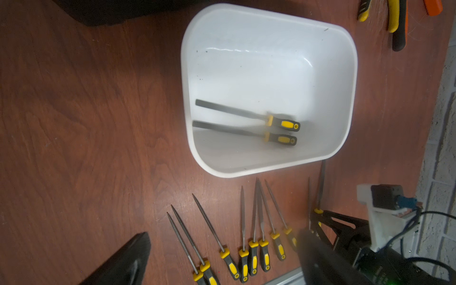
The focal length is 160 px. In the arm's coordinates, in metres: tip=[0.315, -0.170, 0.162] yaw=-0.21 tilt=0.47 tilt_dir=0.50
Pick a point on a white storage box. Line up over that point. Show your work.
White storage box: pixel (184, 73)
Where the gripper would land: (187, 166)
Gap right in the image ≈ -0.009 m
Gap up in the image ≈ 0.103 m
Image right, in the arm's axes = (cos(yaw), sin(yaw)) = (cos(-0.21), sin(-0.21)) = (0.978, -0.208)
Image up, in the arm's axes = (-sin(yaw), cos(yaw)) = (0.208, 0.978)
Move = gap right * image right + gap up * image up = -0.009 * (0.978, -0.208) + 0.103 * (0.208, 0.978) = (0.013, 0.103) m
Goal = tip + move = (0.315, -0.170) + (0.013, 0.103) = (0.328, -0.067) m
Length of the move = sqrt(0.013^2 + 0.103^2) = 0.104 m
Lined up to begin with (within 0.02 m)? 0.104 >= 0.02, so no
